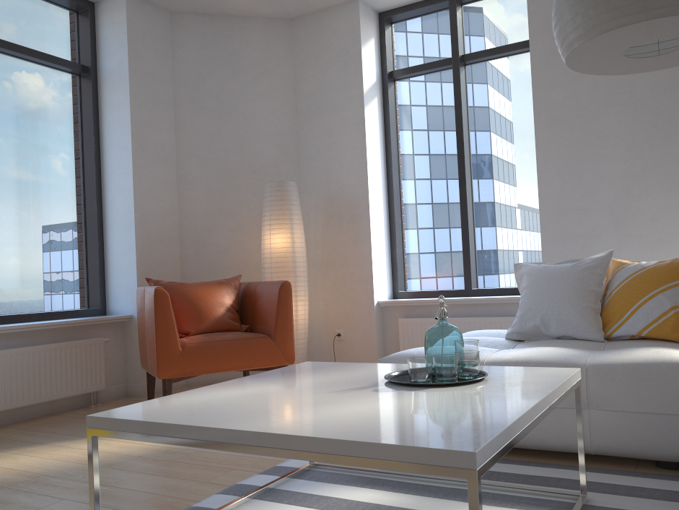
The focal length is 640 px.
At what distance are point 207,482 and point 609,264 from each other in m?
2.16

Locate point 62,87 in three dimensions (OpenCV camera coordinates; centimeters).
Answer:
(-207, -125, 480)

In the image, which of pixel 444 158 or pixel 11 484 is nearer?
pixel 11 484

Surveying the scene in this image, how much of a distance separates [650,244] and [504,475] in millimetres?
2281

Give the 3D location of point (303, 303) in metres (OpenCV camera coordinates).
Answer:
(-0.27, 0.36, 4.82)

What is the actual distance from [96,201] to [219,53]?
1567mm

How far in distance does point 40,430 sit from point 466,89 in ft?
12.7

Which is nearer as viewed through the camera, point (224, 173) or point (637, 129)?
point (637, 129)

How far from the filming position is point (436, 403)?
1655mm

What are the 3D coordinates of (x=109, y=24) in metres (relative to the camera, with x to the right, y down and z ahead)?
(-1.74, -1.74, 4.87)

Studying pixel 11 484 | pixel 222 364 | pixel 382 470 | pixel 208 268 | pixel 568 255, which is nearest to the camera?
pixel 382 470

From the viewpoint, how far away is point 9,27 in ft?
14.6

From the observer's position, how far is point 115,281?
4.81 m

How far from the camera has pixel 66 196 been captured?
477 cm

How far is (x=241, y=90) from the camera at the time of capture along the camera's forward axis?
528cm

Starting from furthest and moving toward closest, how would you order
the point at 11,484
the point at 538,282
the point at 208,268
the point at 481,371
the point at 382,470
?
the point at 208,268, the point at 538,282, the point at 11,484, the point at 382,470, the point at 481,371

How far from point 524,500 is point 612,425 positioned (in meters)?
0.54

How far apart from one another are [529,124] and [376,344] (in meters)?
2.05

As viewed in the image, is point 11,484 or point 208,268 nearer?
point 11,484

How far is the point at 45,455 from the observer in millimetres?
3104

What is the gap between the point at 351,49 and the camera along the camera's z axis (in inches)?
202

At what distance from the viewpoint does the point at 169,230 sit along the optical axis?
16.4 feet

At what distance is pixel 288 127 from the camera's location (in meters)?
5.37
